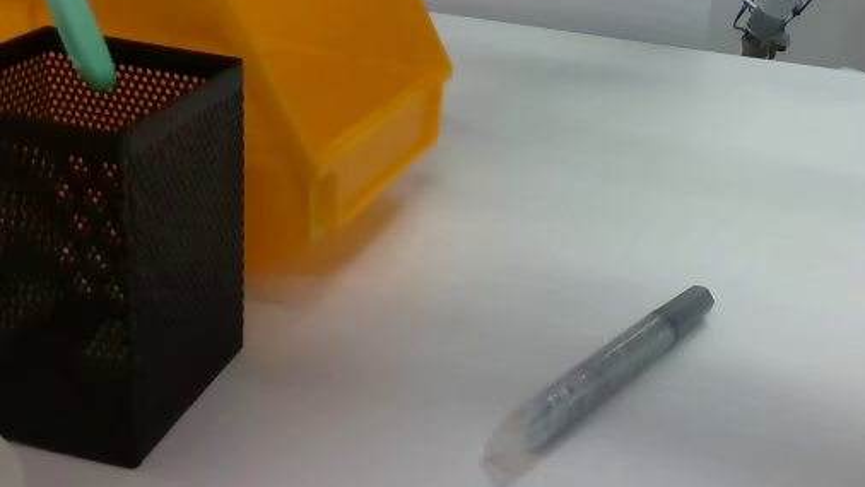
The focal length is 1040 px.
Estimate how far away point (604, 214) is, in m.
0.506
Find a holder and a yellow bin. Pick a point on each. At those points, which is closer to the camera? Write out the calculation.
Holder: at (105, 257), depth ≈ 28.7 cm
Yellow bin: at (289, 52), depth ≈ 50.9 cm
Depths: 28.7 < 50.9
Closer to the camera: holder
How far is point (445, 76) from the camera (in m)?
0.493
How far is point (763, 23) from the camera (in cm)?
198.0
